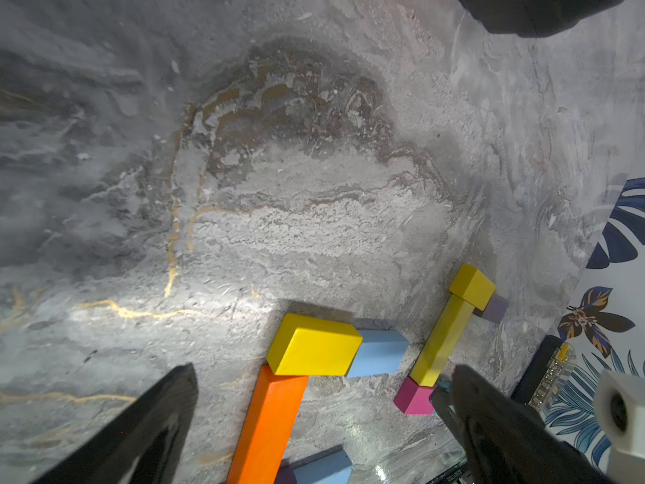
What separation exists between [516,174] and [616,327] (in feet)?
1.800

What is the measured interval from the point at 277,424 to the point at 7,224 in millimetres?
160

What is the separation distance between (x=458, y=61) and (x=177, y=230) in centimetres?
20.0

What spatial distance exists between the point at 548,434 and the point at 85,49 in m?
0.167

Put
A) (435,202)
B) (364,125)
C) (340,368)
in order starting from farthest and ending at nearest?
(435,202) > (340,368) > (364,125)

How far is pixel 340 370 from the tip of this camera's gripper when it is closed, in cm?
9.8

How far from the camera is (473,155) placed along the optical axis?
0.221 metres

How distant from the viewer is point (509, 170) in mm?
261

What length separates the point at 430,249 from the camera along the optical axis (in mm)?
229

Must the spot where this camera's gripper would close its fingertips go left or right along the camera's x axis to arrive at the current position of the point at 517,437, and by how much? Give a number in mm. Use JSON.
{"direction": "right", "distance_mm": 47}

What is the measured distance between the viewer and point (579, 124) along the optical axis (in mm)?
320

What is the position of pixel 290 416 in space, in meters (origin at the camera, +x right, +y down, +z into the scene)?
(-0.021, 0.104, 0.178)

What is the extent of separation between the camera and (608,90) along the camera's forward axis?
338 mm

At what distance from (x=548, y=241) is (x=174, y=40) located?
0.481 metres

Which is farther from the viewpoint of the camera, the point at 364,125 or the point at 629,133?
the point at 629,133

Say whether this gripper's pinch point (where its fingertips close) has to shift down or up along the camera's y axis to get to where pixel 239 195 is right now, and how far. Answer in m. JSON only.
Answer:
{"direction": "up", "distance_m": 0.067}

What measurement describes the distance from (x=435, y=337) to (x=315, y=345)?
0.156m

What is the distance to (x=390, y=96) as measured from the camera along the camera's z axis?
0.516 ft

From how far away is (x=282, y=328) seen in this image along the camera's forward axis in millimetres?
164

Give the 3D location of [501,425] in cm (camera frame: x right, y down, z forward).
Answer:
(4.7, 4.5, 7.3)

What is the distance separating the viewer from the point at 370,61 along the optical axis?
5.63 inches

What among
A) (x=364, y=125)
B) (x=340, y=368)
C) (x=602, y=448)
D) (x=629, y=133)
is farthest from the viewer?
(x=602, y=448)

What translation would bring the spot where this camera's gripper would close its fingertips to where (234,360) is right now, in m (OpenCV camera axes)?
(-0.051, 0.017, 0.060)

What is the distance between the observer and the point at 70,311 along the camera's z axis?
10.8cm

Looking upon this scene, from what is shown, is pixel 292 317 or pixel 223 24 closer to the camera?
pixel 223 24

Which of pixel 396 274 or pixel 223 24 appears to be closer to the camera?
pixel 223 24

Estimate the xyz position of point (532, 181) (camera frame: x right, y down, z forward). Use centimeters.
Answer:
(23.4, -6.3, 29.8)
